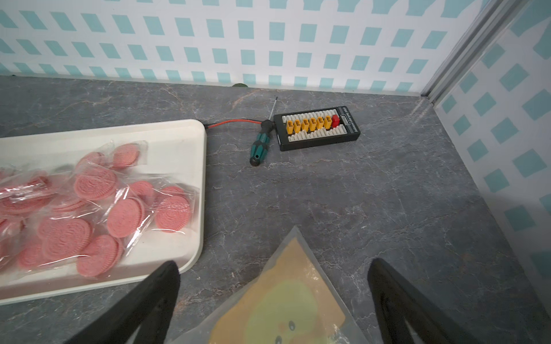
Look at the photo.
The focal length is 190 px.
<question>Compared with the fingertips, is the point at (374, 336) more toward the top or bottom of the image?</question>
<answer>Bottom.</answer>
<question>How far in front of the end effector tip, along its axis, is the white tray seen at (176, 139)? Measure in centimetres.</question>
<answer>26 centimeters.</answer>
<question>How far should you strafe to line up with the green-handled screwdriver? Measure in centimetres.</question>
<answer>2 centimeters to the left.</answer>
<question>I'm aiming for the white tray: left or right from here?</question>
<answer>Left.</answer>
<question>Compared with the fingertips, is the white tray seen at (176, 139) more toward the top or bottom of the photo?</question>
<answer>Top.</answer>
